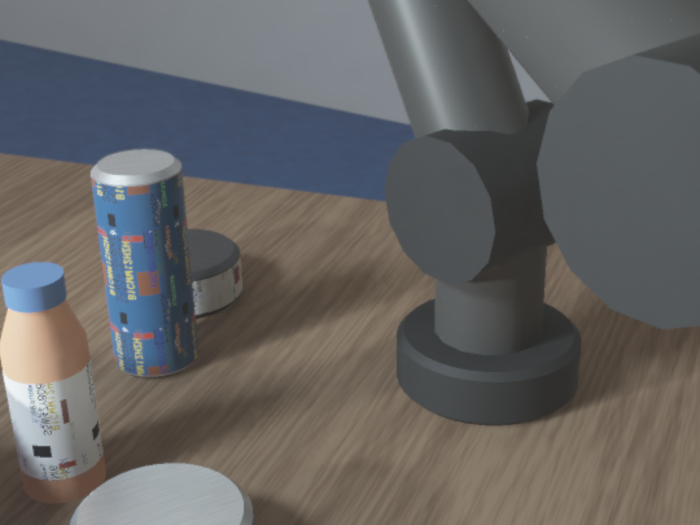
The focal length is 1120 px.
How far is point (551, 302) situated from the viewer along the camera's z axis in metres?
0.77

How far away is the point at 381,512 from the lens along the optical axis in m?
0.57

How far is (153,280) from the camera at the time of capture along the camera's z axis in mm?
656

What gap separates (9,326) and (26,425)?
0.175 feet

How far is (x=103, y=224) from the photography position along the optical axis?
648 millimetres

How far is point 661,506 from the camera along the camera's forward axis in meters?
0.57

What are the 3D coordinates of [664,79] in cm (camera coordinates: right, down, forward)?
(8.7, -5.0, 31.4)

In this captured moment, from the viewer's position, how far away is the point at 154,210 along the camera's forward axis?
2.096 feet

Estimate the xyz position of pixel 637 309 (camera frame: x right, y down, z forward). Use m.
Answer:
(0.087, 0.014, 0.346)

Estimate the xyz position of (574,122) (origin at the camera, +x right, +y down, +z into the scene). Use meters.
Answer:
(0.068, -0.042, 0.342)

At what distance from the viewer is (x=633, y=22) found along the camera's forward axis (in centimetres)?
36.4

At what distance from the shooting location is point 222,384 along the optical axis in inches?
26.80

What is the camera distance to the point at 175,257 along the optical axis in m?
0.66
